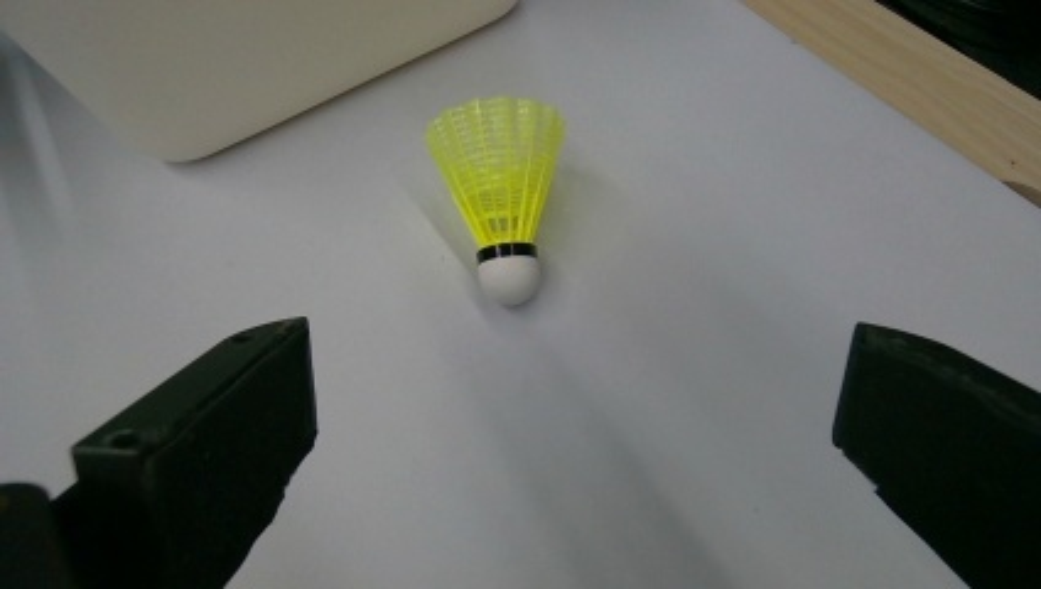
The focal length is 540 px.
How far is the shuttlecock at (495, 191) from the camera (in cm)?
22.3
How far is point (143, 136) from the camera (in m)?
0.26
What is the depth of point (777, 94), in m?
0.29
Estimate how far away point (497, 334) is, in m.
0.23
